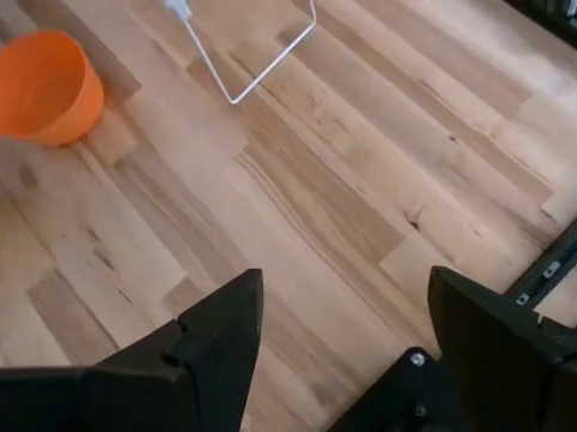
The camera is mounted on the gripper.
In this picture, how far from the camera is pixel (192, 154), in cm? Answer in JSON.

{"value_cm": 39.5}

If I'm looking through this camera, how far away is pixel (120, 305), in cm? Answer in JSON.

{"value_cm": 37.1}

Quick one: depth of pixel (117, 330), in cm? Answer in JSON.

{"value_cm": 36.5}

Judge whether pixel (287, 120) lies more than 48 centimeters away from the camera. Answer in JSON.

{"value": false}

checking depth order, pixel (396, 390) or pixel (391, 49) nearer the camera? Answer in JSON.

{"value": "pixel (396, 390)"}

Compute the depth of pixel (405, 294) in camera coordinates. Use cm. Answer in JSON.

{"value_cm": 32.5}

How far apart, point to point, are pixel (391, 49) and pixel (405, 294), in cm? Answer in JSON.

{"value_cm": 24.0}

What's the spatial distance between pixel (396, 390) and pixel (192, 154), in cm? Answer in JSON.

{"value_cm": 28.2}

